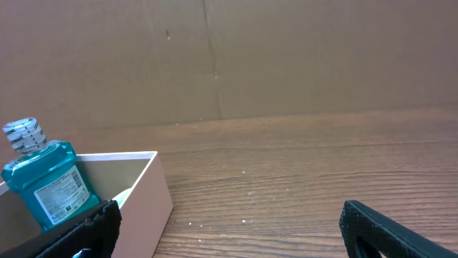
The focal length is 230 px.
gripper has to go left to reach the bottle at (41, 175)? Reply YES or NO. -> YES
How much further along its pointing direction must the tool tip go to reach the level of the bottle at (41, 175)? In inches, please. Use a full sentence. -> In the gripper's forward direction, the gap from the tips to the bottle at (41, 175) measures 6.1 in.
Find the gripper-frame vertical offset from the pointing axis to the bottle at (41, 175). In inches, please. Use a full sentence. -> The TCP, moving up or down in the gripper's own frame to center on the bottle at (41, 175), needs to go 3.8 in down.
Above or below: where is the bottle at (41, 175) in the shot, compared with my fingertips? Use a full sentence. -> The bottle at (41, 175) appears above the fingertips in the shot.
